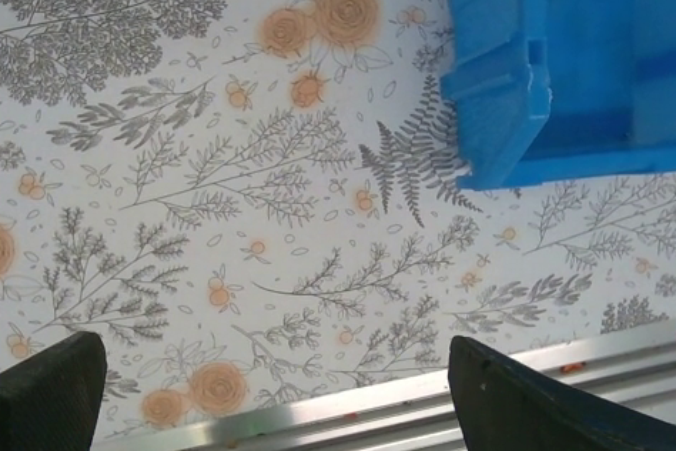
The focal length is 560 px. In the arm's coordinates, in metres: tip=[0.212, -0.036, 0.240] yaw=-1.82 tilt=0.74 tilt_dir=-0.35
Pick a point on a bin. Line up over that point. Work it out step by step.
Bin: pixel (589, 46)
Spot straight below the gripper: (246, 257)
Gap right in the image ≈ 0.232 m
Gap up in the image ≈ 0.142 m
Image right, in the arm's axes = (cos(yaw), sin(yaw)) = (cos(-1.82), sin(-1.82)) = (-0.247, -0.969)
Image up, in the arm's axes = (-sin(yaw), cos(yaw)) = (0.969, -0.247)
Move = gap right × image right + gap up × image up = 0.232 × (-0.247, -0.969) + 0.142 × (0.969, -0.247) = (0.080, -0.260) m
Target = tip + move = (0.212, -0.036) + (0.080, -0.260) = (0.292, -0.296) m
Distance to move = √(0.080² + (-0.260)²) = 0.272 m
Lined up before the move (within 0.02 m)? 0.272 ≥ 0.02, so no
